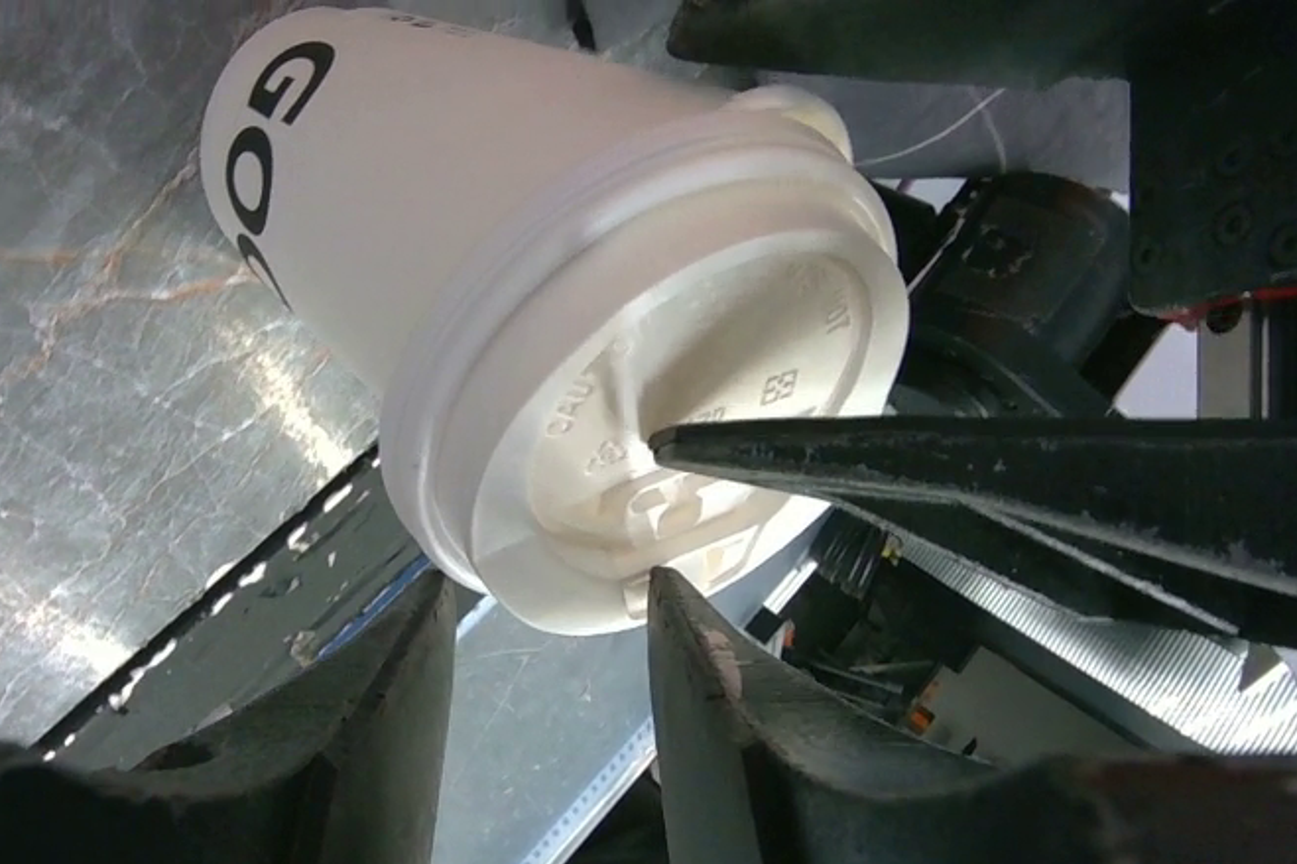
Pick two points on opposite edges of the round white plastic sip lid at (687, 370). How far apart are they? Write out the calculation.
True size: about 8.3 cm
Edge pixels: (423, 546), (890, 235)
Size in pixels = sqrt((890 - 423)^2 + (546 - 235)^2) = 561 px
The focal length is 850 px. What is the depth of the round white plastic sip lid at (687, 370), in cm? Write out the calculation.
Depth = focal length * true size / size in pixels = 850 * 8.3 / 561 = 12.6 cm
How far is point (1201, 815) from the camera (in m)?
0.032
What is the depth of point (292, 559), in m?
0.265
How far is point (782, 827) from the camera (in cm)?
6.1
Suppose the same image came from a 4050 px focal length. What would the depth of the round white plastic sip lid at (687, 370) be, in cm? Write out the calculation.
Depth = focal length * true size / size in pixels = 4050 * 8.3 / 561 = 59.9 cm
